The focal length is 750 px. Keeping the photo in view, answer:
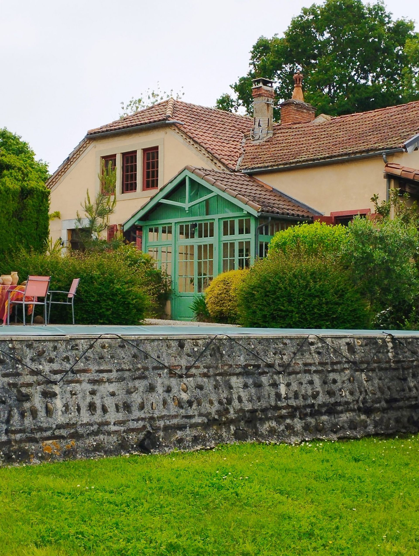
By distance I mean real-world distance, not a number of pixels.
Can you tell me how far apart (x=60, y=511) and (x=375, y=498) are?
2.40 meters

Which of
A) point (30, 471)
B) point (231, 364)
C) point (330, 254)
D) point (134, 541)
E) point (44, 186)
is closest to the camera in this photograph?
point (134, 541)

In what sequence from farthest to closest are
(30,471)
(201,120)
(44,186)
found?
(201,120) → (44,186) → (30,471)

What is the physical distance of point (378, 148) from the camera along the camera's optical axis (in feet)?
56.7

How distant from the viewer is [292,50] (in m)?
37.3

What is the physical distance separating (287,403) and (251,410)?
0.49 metres

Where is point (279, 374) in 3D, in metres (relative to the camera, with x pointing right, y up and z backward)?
(0.76, -1.05, -8.17)

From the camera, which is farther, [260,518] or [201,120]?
[201,120]

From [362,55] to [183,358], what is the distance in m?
31.1

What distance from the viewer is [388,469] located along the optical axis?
6691 mm

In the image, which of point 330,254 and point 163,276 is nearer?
point 330,254

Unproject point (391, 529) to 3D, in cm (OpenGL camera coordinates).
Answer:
(123, -170, -506)

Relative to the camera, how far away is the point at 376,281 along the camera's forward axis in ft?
45.2

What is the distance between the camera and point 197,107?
24.1 meters

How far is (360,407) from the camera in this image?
28.4ft

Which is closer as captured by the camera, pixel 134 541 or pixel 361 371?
pixel 134 541

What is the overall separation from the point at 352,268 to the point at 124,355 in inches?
296

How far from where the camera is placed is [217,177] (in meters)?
18.2

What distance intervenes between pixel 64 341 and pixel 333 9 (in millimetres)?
33008

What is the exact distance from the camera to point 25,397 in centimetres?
655

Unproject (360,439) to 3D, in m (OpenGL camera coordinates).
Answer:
(1.69, -1.81, -8.39)

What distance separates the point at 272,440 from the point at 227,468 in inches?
56.1

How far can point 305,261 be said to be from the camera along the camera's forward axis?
45.3ft
